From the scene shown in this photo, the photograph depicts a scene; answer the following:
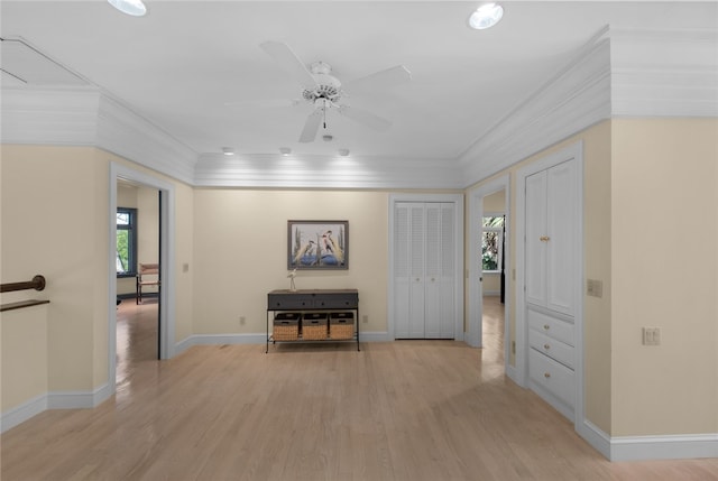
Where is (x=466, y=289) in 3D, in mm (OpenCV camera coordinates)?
(1652, 761, 5160)

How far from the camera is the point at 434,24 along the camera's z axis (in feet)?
6.52

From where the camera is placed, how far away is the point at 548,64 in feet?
7.91

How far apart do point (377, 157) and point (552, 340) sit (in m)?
3.27

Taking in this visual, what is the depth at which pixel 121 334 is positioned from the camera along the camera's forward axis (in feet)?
18.1

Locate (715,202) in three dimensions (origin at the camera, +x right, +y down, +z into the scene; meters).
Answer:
(2.43, -0.26, 2.28)

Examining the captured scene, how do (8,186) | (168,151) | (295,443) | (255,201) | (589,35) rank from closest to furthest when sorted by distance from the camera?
(589,35) → (295,443) → (8,186) → (168,151) → (255,201)

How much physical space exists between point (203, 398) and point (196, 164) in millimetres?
3266

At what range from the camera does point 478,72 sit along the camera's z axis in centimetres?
253

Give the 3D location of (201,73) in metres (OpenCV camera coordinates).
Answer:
(-1.21, -1.28, 2.57)

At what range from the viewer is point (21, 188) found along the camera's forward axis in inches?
116

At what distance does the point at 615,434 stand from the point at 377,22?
309cm

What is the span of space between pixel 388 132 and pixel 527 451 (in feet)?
10.7

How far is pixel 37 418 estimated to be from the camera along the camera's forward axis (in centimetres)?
284

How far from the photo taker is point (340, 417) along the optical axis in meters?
2.86

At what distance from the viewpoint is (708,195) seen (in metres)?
2.29

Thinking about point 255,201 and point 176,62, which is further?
point 255,201

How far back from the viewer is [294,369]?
3.98m

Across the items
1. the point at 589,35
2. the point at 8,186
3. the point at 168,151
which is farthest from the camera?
the point at 168,151

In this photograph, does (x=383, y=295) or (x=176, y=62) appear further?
(x=383, y=295)

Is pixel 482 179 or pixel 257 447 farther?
pixel 482 179

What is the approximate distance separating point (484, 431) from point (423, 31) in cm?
293

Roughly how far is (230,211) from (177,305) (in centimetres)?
151
